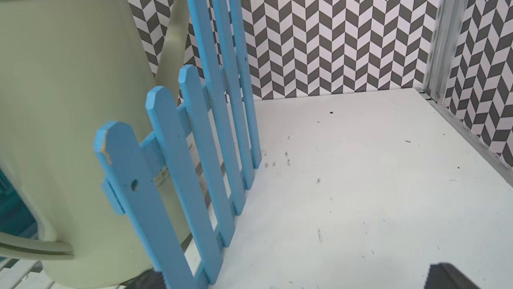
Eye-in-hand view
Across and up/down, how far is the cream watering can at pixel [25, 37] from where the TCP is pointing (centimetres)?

left by 13.2, then up by 6.1

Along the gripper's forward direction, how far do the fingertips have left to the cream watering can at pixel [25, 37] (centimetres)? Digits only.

7.9

